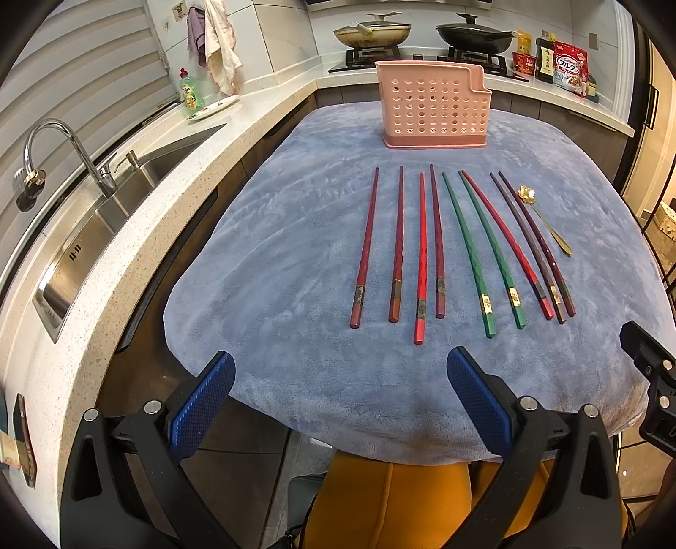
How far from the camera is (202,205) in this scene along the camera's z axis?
359 millimetres

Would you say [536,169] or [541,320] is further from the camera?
[536,169]

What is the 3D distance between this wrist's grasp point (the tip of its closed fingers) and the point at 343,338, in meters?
0.08

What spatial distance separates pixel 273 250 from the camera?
28.5 centimetres

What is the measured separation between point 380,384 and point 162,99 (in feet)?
3.98

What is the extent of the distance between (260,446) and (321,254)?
1.985 feet

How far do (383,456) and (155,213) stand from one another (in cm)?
39.9

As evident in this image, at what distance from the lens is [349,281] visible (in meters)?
0.24

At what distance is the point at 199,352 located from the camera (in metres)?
0.23

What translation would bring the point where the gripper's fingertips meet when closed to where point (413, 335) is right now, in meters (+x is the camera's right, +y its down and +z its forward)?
(0.061, 0.015, 0.071)

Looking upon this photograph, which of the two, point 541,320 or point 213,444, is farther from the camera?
point 213,444

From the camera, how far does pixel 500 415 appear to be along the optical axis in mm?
61

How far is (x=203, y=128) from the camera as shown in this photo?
56.1 centimetres

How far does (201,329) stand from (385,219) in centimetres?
23.3

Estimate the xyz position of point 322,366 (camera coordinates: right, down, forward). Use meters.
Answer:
(-0.013, 0.074, 0.200)

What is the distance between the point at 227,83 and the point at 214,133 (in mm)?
463

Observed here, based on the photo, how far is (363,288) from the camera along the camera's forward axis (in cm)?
23.6

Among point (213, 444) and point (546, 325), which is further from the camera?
point (213, 444)

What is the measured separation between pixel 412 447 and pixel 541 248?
24.6 cm

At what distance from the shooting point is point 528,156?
0.34 m

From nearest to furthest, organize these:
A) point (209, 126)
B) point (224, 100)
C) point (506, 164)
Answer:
1. point (506, 164)
2. point (209, 126)
3. point (224, 100)

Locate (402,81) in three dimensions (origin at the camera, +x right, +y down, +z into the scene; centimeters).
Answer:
(9.2, -27.9, 29.3)

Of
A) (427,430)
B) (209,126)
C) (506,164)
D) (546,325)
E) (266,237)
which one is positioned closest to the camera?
(427,430)

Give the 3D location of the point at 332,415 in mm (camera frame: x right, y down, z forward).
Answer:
(-5, 109, 180)

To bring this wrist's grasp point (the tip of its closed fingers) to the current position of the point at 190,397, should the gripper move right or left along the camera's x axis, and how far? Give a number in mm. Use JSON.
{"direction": "left", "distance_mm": 51}

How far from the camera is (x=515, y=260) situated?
22.6cm

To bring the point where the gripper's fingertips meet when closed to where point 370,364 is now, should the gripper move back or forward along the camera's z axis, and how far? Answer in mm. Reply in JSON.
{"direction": "forward", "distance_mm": 64}
